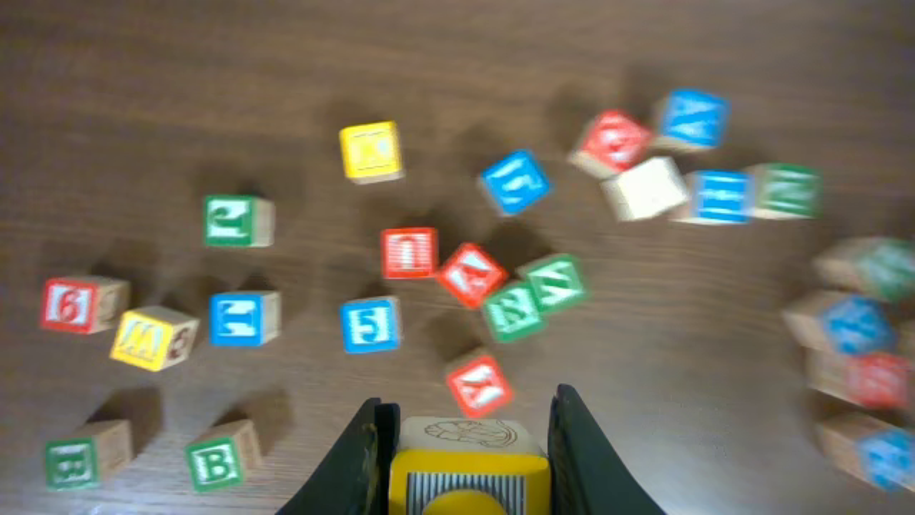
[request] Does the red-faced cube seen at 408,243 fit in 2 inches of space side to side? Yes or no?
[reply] yes
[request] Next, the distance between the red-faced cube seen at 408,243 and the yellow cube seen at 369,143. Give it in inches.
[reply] 2.5 inches
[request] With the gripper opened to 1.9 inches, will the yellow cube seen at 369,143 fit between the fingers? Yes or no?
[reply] yes
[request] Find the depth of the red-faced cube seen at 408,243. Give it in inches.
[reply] 10.9 inches
